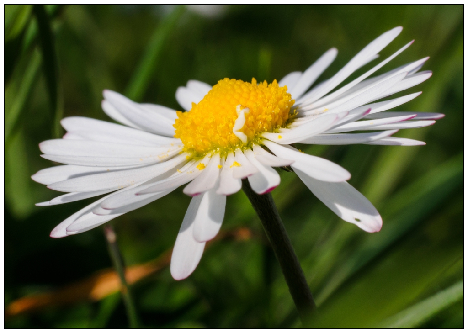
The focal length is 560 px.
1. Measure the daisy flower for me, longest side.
2.3 cm
